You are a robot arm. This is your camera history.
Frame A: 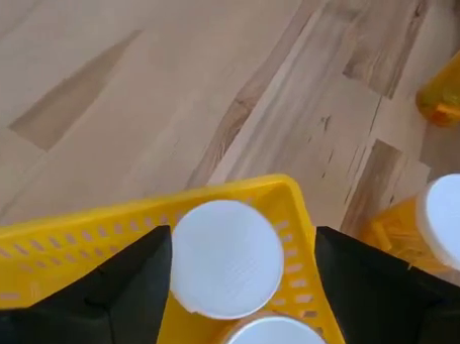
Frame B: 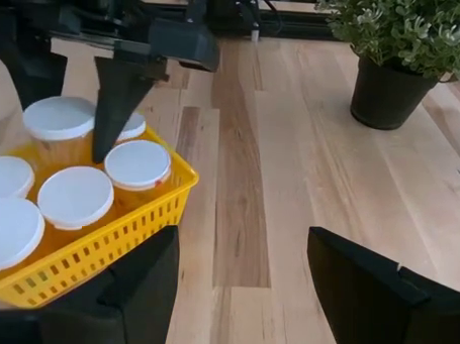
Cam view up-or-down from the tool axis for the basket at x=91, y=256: Down
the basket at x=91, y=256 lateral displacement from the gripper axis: Left by 9.1 centimetres
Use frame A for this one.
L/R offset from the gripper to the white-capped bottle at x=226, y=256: Left by 0.7 centimetres
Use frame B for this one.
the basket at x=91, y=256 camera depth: 20.9 centimetres
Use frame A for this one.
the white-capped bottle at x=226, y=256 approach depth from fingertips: 1.2 centimetres
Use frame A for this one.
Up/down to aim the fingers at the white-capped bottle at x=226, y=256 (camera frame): Down
